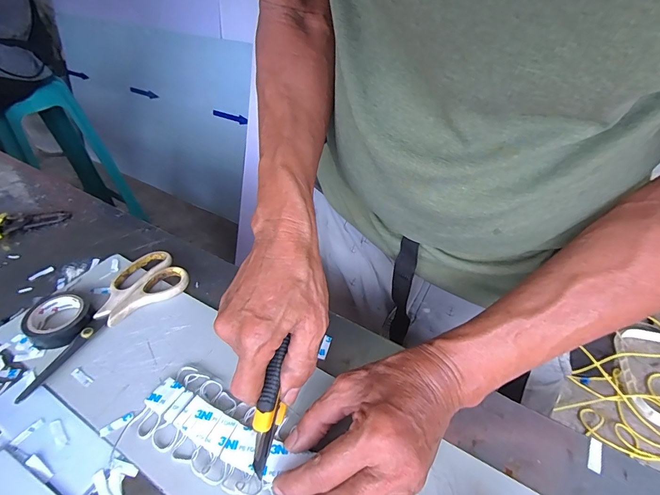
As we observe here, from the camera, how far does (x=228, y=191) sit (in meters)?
1.863

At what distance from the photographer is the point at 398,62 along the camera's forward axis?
0.855 ft

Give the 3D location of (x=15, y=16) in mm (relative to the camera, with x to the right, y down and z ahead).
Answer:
(-886, -652, 1038)

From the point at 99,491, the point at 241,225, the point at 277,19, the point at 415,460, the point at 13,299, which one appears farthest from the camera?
the point at 241,225

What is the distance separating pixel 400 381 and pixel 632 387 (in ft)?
3.948

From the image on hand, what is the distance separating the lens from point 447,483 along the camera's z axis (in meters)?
0.261

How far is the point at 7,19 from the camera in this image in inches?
39.89

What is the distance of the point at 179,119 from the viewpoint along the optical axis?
1.815m

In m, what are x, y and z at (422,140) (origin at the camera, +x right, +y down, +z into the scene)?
(0.066, -0.076, 0.262)

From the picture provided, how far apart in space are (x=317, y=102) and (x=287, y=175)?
8.8 centimetres

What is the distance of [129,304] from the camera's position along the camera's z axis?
38.1cm

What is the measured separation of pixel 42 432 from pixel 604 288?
434 millimetres

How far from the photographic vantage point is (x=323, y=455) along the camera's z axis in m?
0.228

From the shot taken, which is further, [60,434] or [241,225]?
[241,225]

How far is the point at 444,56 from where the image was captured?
0.202m

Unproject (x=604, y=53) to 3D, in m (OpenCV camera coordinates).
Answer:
(0.119, -0.084, 0.160)

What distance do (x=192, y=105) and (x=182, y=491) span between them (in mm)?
1854

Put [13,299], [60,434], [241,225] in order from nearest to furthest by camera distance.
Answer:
[60,434] < [13,299] < [241,225]

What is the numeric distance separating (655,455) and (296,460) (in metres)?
1.206

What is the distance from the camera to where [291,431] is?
28.7 centimetres

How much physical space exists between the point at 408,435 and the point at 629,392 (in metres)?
1.204

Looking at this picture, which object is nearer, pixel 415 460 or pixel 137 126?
pixel 415 460
